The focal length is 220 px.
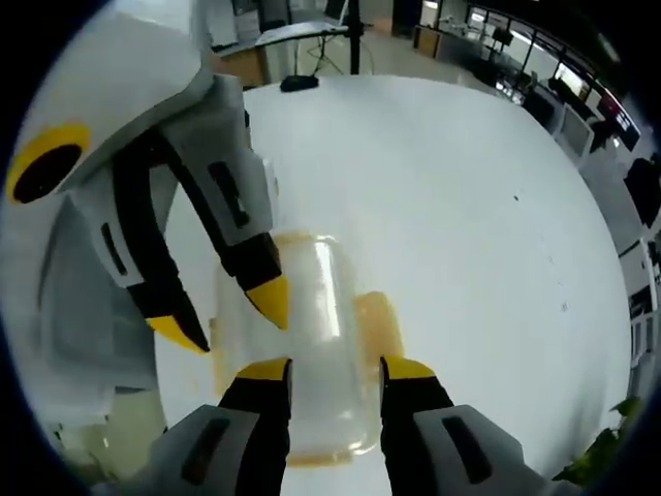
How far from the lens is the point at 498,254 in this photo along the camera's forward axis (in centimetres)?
23.8

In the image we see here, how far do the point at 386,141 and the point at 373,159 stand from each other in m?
0.06

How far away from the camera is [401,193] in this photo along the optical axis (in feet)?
0.91

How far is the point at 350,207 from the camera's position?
0.880 ft

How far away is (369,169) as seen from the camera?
29.5 cm

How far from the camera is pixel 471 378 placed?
0.18 m

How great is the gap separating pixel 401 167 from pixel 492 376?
0.31m

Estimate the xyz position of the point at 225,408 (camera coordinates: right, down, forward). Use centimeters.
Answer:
(-3.4, 4.8, 4.9)

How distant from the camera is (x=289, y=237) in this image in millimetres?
252

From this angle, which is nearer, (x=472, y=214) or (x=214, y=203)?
(x=214, y=203)

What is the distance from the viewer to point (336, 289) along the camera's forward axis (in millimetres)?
226

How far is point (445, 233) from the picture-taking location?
25.2 centimetres

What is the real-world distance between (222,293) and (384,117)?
0.41 meters

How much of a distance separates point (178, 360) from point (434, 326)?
29.8 cm

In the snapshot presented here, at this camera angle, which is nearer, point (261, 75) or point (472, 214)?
point (472, 214)

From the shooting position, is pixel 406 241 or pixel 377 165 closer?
pixel 406 241

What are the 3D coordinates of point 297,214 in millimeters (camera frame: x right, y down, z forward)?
(-44, -50, 265)
